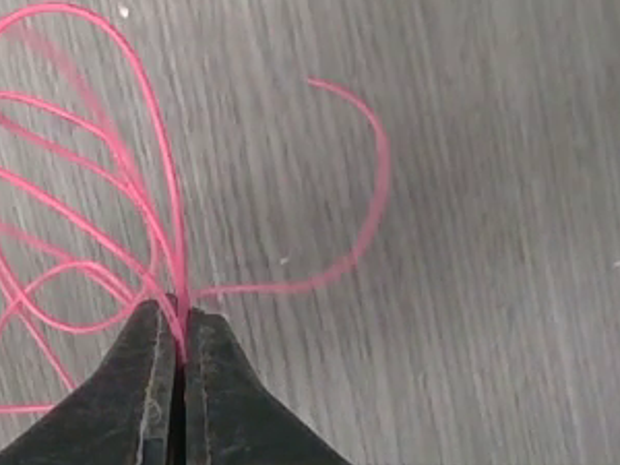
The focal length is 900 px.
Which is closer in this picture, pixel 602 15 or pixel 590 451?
pixel 602 15

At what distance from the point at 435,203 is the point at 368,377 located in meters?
0.05

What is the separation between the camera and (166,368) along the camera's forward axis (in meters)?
0.11

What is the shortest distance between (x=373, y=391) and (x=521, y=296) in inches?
1.83

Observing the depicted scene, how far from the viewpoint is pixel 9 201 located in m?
0.24

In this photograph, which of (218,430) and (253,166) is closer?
(218,430)

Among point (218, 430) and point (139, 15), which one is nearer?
point (218, 430)

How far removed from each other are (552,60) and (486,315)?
0.219 ft

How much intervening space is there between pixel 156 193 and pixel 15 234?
1.63 inches

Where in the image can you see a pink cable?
(56, 170)

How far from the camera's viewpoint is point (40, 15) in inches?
8.87

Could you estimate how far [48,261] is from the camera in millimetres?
240

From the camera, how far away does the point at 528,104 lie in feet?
0.76

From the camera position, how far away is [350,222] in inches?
9.33

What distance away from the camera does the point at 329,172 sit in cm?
23.4

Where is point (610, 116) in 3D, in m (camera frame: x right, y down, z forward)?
(0.073, -0.029, 0.231)

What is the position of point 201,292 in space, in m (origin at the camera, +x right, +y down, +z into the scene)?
(-0.030, 0.016, 0.241)

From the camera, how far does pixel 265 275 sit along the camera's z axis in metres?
0.24
